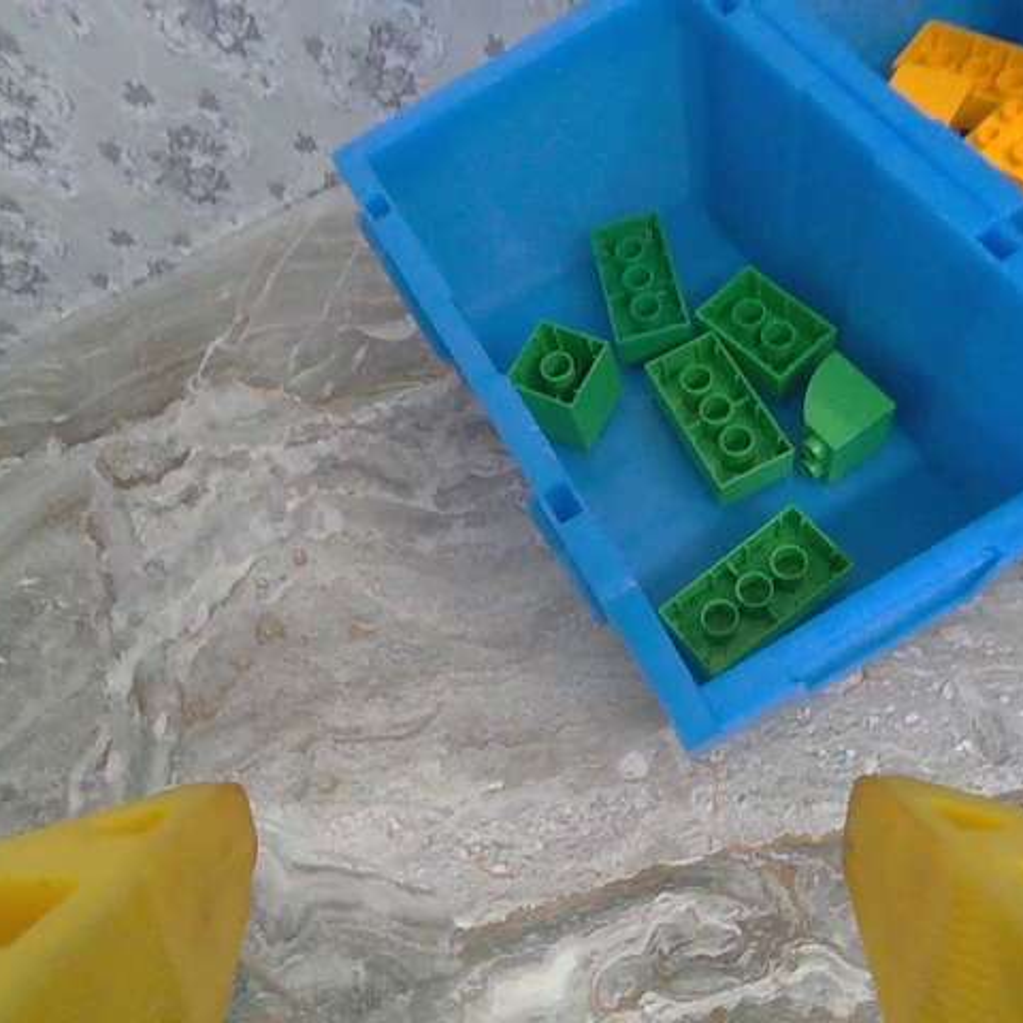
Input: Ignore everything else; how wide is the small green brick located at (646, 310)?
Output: 32 mm
